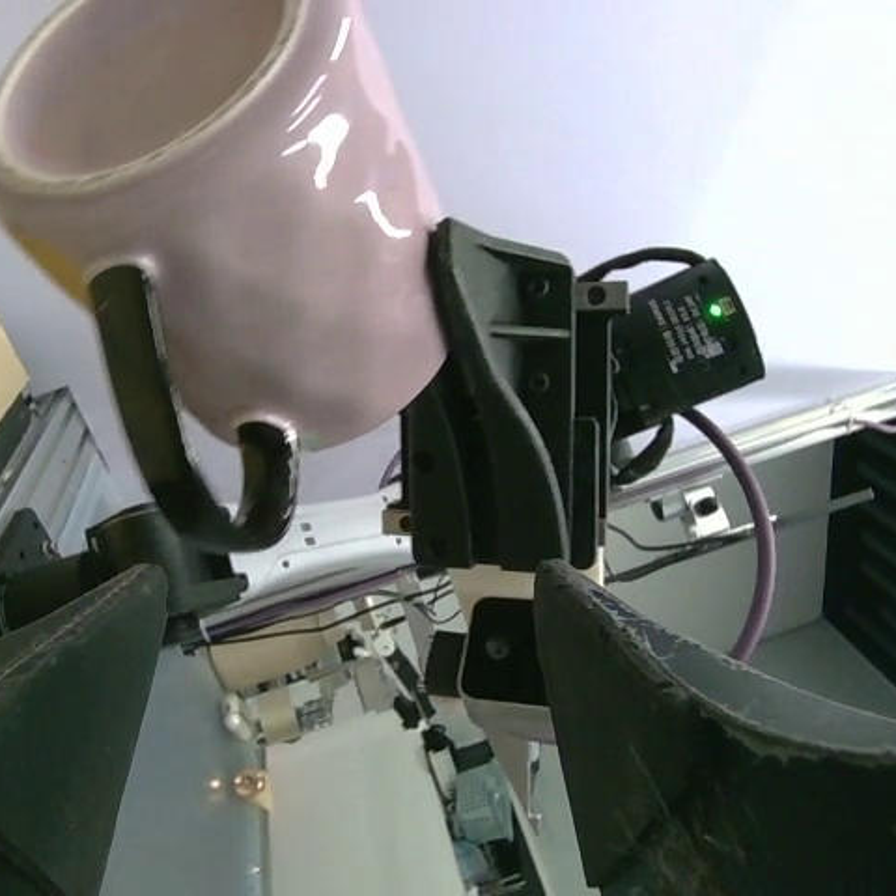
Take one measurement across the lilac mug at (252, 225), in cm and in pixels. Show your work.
True size ≈ 7.1 cm
Endpoints: (95, 315), (407, 138)
Size in pixels = √((407 - 95)² + (315 - 138)²) = 359 px
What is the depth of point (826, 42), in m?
0.665
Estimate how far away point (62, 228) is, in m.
0.124
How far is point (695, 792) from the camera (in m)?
0.074
